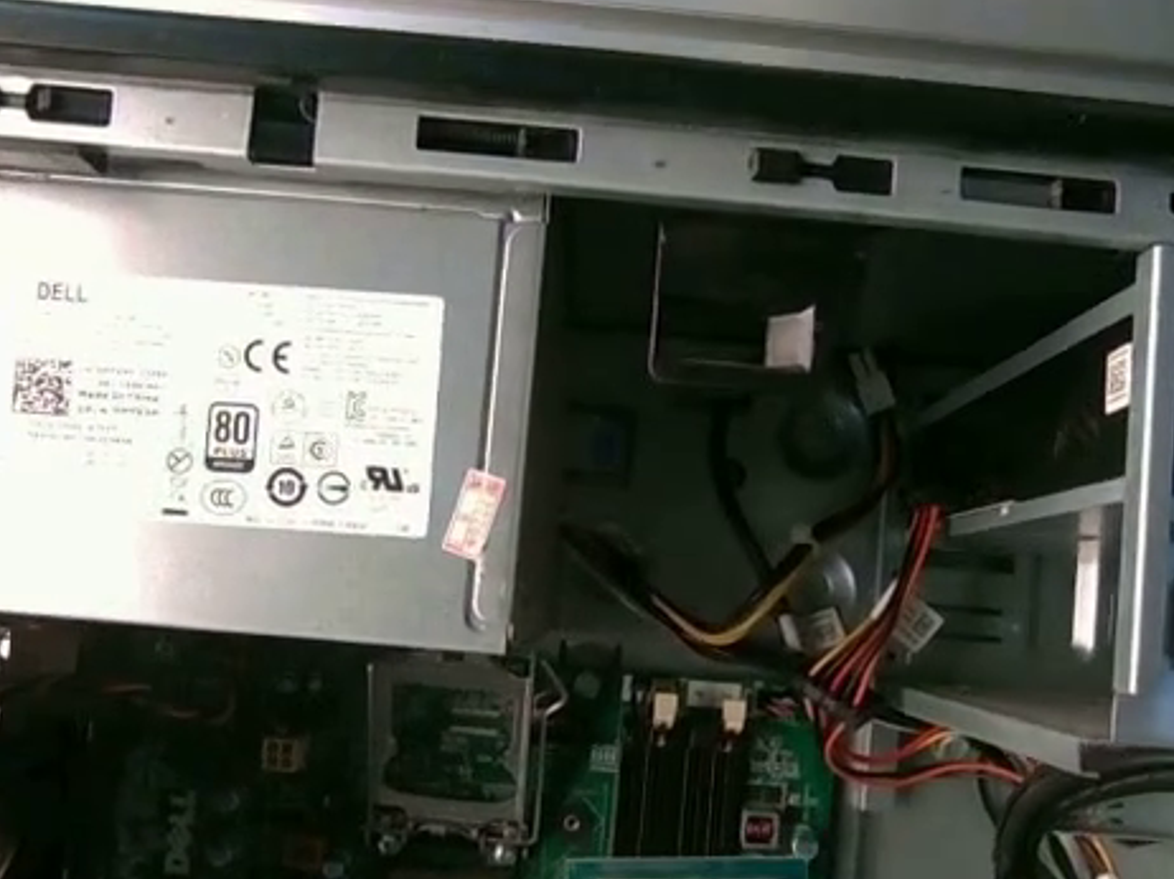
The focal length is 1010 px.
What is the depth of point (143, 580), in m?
0.17
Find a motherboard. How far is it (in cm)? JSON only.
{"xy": [323, 839], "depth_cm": 30.7}
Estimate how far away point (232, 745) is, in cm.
31.1
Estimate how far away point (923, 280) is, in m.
0.21
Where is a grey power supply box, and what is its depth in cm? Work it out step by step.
Pixel: (189, 402)
Edge pixels: (154, 622), (191, 184)
Size in the image = sqrt((191 - 154)**2 + (622 - 184)**2) = 440 px
Real size ~ 7.7 cm
Depth = focal length * real size / size in the image = 1010 * 7.7 / 440 = 17.7 cm
